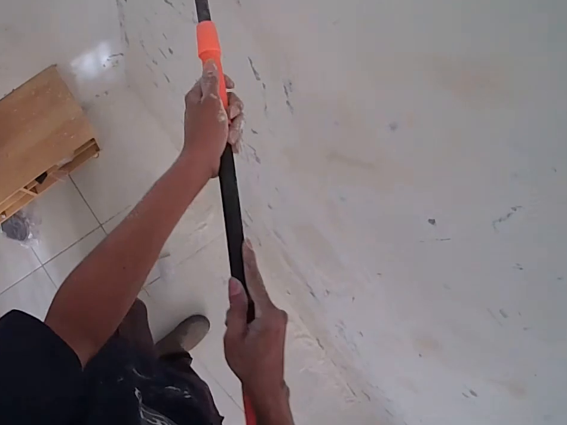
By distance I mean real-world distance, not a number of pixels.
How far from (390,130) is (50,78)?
105.1 centimetres

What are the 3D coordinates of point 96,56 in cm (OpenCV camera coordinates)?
(-64.3, -54.7, 108.5)

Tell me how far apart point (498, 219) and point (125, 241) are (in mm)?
415

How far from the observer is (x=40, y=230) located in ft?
3.868

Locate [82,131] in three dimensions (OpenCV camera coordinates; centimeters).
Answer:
(-61.5, -24.4, 99.2)

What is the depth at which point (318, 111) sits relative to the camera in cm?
52.8

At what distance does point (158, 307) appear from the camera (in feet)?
4.292

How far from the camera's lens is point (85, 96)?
1262mm

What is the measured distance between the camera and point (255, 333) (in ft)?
1.259

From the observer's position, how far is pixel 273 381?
377 mm

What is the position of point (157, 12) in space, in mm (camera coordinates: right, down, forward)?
(-278, -466, 727)

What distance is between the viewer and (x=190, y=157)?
1.316 ft

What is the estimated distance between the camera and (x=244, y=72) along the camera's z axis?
616 millimetres

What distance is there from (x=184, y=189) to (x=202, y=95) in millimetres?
113

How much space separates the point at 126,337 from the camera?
0.630 m
